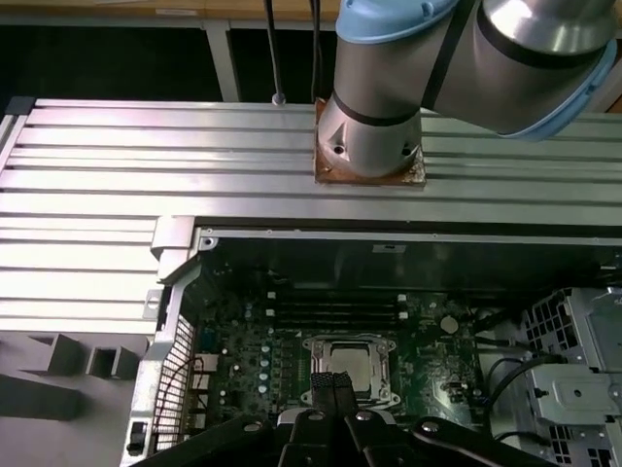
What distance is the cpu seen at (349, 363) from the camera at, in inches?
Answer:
about 16.1 in
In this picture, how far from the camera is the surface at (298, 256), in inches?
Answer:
about 14.4 in
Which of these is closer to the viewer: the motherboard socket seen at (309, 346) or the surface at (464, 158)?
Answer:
the motherboard socket seen at (309, 346)
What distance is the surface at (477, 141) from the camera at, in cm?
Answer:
about 59.3 cm
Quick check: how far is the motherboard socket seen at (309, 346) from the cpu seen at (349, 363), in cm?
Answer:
about 4.7 cm
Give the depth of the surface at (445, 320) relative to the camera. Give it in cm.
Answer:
about 43.4 cm
